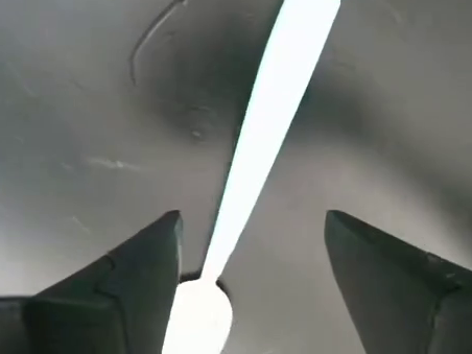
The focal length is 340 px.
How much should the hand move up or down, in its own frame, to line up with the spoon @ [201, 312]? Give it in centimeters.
7.6 cm down

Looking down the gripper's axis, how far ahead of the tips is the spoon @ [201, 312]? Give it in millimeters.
44 mm

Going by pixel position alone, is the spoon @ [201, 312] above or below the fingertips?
below

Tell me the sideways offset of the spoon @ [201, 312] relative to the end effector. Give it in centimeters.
2.4 cm left

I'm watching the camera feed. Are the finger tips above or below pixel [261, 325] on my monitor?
above

